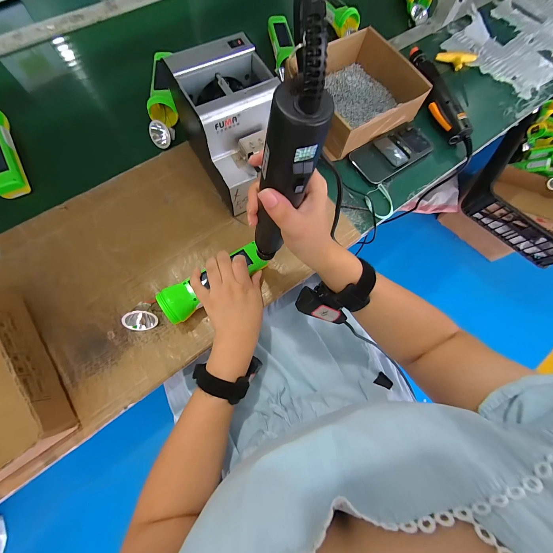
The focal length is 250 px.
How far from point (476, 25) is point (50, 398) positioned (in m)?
1.09

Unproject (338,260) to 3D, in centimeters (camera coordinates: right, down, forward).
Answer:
(6.8, -1.8, 28.0)

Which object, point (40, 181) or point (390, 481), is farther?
point (40, 181)

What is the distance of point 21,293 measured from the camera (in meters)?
0.36

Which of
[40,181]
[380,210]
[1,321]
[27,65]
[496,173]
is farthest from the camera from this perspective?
[496,173]

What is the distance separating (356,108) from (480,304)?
130.9 centimetres

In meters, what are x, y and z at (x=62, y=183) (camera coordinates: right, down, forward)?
(-0.698, -0.304, 0.827)

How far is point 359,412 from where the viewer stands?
0.23 metres

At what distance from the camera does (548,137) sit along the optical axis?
0.94 m

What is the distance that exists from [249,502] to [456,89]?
802 millimetres

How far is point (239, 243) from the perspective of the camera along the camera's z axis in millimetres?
411

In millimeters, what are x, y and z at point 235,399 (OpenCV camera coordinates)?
(-52, 156, 322)

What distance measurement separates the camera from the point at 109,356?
0.36 meters

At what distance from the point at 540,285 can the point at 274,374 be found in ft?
4.31

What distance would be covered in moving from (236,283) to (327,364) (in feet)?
0.69

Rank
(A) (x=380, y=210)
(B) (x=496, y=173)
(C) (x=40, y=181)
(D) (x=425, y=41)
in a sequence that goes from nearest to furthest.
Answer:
1. (A) (x=380, y=210)
2. (D) (x=425, y=41)
3. (C) (x=40, y=181)
4. (B) (x=496, y=173)

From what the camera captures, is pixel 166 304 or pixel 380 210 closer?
pixel 166 304

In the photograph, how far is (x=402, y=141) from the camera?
0.49 meters

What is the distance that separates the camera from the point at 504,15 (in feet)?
2.05

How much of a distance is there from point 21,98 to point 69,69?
144 millimetres

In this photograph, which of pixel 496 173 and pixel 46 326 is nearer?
pixel 46 326

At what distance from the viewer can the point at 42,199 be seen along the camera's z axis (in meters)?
0.79

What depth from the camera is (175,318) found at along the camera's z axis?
1.115ft
